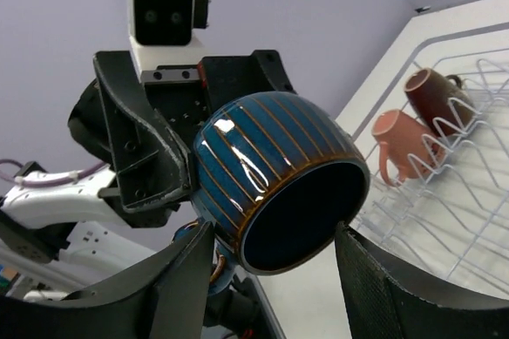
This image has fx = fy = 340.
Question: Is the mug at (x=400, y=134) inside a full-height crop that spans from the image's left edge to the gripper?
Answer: no

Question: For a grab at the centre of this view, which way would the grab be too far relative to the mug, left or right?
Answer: left

